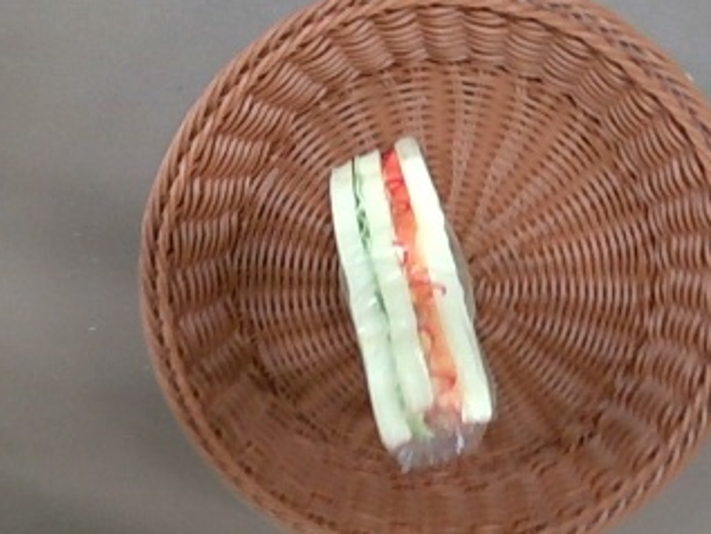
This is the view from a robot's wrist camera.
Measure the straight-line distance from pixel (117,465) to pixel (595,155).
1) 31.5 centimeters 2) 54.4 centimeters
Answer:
1
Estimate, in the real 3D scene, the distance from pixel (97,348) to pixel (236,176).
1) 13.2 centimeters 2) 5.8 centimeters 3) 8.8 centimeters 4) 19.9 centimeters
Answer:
1
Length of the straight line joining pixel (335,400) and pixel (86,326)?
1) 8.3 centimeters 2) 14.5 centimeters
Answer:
2
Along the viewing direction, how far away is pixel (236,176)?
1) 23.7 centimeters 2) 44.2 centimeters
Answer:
2
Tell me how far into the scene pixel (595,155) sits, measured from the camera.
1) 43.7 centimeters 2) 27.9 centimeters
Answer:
1
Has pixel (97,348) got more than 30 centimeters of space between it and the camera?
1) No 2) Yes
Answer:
2
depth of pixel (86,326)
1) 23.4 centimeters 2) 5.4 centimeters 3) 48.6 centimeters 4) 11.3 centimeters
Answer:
3
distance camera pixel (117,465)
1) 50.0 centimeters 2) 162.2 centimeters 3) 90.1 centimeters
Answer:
1
